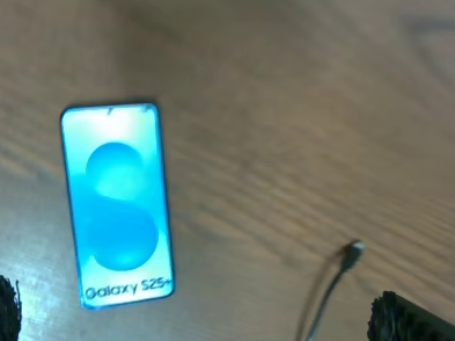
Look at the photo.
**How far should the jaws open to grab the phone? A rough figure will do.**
Something like 3 inches.

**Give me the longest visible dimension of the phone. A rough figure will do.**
I make the phone about 6 inches.

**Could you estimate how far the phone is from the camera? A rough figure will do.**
Roughly 12 inches from the viewpoint.

